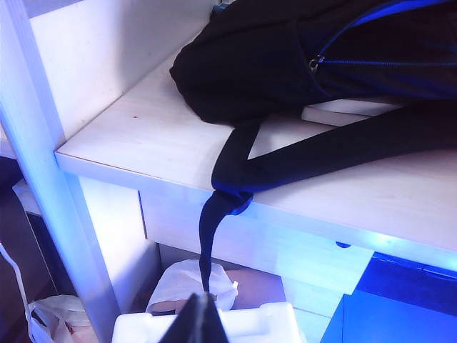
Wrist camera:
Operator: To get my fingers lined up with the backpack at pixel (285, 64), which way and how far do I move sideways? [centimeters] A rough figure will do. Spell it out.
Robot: right: six centimetres
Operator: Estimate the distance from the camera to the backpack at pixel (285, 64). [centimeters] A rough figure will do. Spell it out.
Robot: thirty-two centimetres
